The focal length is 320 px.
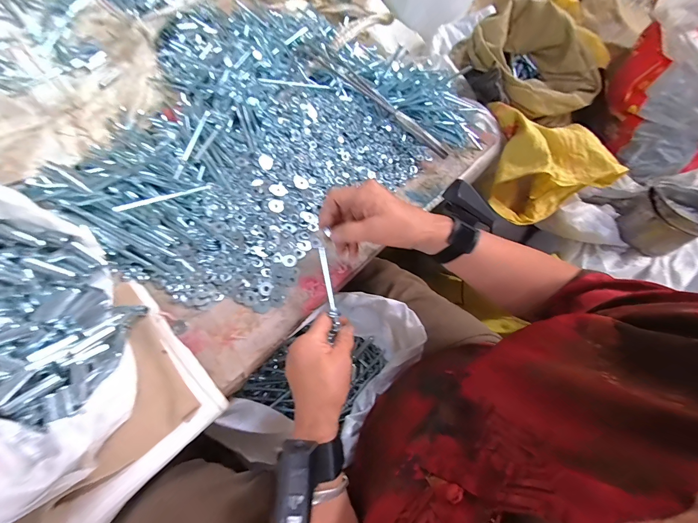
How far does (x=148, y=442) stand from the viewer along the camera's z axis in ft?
1.096

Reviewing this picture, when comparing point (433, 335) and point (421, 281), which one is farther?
point (421, 281)

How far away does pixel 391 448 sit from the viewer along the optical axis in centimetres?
33.0

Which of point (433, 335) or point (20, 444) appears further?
point (433, 335)

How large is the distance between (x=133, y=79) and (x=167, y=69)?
68 mm

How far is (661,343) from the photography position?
0.220 metres

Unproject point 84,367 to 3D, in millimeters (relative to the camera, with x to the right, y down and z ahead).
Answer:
(-270, 108, 326)

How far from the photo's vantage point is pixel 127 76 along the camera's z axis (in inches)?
24.76

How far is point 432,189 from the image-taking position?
549 mm

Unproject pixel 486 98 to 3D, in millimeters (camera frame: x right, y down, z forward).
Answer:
(308, -363, 714)

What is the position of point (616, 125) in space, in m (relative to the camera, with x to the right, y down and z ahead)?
(0.677, -0.344, 0.808)

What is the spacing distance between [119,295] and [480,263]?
1.484 feet

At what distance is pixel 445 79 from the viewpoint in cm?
56.8

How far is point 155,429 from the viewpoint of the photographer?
0.342 metres

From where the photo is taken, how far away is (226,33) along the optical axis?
2.412ft

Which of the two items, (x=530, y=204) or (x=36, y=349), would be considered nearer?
(x=36, y=349)

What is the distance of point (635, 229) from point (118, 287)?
3.198ft

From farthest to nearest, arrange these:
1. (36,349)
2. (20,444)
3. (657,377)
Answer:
(36,349), (20,444), (657,377)

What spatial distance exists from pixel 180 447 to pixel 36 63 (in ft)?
2.679

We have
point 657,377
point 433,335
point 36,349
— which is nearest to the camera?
point 657,377

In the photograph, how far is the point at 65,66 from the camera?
0.649 m

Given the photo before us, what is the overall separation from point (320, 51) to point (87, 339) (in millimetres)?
578

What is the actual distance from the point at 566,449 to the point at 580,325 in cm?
10.4
